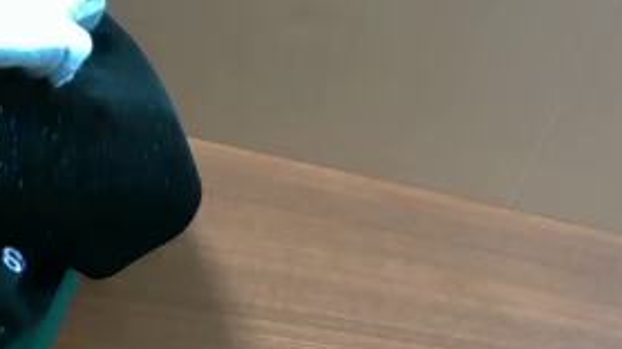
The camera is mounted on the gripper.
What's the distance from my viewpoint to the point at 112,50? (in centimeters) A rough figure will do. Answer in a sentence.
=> The distance from the camera to the point at 112,50 is 39cm.
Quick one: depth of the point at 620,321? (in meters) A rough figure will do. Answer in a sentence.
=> The camera is separated from the point at 620,321 by 0.54m.
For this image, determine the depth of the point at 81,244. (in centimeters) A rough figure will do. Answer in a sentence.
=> From the lens, the point at 81,244 is about 30cm away.
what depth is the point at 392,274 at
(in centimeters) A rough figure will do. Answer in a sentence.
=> Measured from the camera, the point at 392,274 is 51cm away.
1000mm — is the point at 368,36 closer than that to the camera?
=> yes
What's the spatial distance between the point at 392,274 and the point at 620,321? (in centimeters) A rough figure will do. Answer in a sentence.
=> Going straight from the point at 392,274 to the point at 620,321 covers 18cm.
